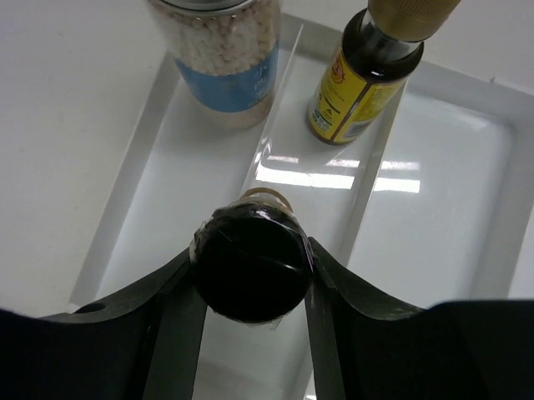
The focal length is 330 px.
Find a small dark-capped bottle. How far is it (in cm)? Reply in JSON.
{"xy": [251, 253], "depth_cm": 9.9}
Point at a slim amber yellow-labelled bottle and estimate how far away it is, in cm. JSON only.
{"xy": [379, 52], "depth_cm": 13.7}
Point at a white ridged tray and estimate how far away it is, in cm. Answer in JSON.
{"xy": [421, 206], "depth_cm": 24.7}
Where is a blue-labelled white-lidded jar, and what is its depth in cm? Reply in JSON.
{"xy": [221, 41], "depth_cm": 13.0}
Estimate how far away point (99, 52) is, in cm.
25.2
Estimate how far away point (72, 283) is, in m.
0.24
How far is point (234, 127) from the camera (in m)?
0.24
